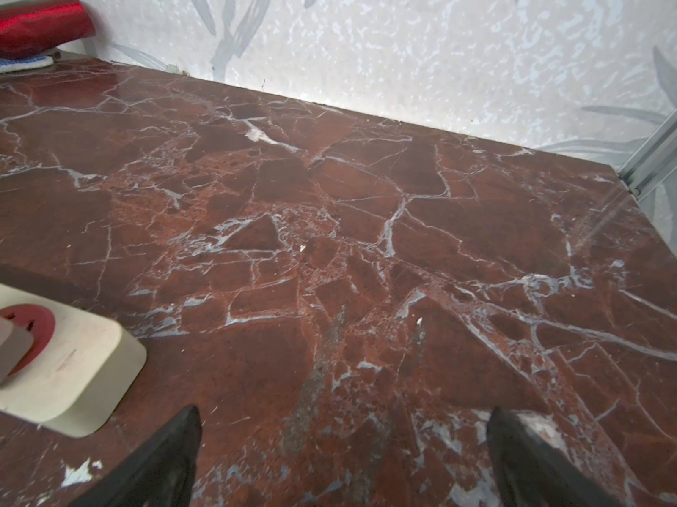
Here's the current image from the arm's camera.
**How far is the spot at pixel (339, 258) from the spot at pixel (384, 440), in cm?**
The 3D distance between the spot at pixel (339, 258) and the spot at pixel (384, 440) comes to 11.9 centimeters.

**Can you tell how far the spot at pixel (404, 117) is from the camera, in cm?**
The spot at pixel (404, 117) appears at a camera distance of 41.4 centimeters.

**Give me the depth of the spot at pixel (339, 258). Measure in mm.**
Relative to the camera, the spot at pixel (339, 258) sits at a depth of 227 millimeters.

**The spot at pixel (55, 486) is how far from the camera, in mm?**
The depth of the spot at pixel (55, 486) is 129 millimeters.

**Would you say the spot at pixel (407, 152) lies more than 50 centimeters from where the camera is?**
nope

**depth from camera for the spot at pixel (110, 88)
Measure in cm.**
From where the picture was taken, the spot at pixel (110, 88) is about 35.5 centimeters away.

